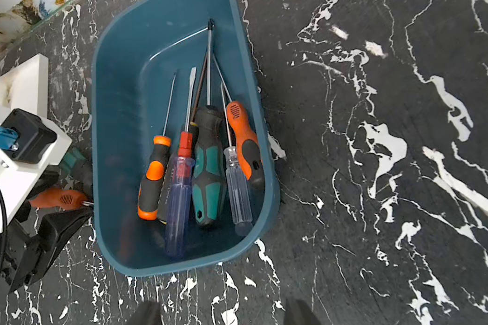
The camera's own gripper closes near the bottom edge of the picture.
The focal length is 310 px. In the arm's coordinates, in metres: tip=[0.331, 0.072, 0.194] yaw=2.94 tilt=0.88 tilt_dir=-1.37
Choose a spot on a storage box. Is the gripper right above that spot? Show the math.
Storage box: at (118, 125)
Going straight down, the gripper lands at: (321, 276)
Gap right in the picture: about -0.195 m
Gap up in the picture: about 0.137 m
Picture right, in the arm's axes = (cos(yaw), sin(yaw)) = (cos(2.94), sin(2.94)) = (-0.980, 0.200)
Picture up, in the arm's axes = (-sin(yaw), cos(yaw)) = (-0.200, -0.980)
Move = gap right * picture right + gap up * picture up = -0.195 * (-0.980, 0.200) + 0.137 * (-0.200, -0.980) = (0.164, -0.173) m
Target = tip + move = (0.331, 0.072) + (0.164, -0.173) = (0.495, -0.101) m
Length of the move = sqrt(0.164^2 + (-0.173)^2) = 0.238 m
Lined up (within 0.02 m)? 0.238 >= 0.02, so no
